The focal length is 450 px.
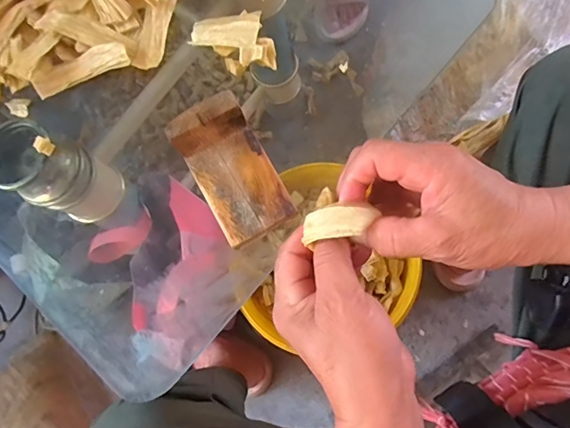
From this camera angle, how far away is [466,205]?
23.9cm

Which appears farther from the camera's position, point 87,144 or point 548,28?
point 87,144

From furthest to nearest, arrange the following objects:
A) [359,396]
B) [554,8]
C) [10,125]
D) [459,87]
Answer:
1. [459,87]
2. [554,8]
3. [10,125]
4. [359,396]

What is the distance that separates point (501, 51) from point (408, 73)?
14.55 inches

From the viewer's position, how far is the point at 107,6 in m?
0.430

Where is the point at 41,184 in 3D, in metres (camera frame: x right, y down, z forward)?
(-0.256, -0.031, 0.469)

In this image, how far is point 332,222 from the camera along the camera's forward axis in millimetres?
260

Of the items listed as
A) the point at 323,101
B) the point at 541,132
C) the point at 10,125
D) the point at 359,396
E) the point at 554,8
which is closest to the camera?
the point at 359,396

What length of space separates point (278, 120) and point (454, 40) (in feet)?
1.684

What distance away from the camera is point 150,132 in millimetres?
904

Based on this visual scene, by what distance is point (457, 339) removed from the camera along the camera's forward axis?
77.0cm

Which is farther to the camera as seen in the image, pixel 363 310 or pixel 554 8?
pixel 554 8

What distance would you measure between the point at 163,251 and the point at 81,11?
363 millimetres

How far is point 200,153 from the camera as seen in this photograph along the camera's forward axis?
1.254 ft

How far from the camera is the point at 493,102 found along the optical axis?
61.8cm

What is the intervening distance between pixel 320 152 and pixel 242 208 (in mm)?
550

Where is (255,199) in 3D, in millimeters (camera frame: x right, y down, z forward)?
(-24, -12, 368)

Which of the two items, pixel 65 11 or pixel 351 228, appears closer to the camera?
pixel 351 228

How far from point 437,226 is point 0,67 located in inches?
16.92

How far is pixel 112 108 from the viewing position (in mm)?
935

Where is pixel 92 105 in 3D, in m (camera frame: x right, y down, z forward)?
(-0.408, -0.231, 0.948)

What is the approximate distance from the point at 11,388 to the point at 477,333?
78.6cm

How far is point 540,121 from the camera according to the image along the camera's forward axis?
0.398 meters
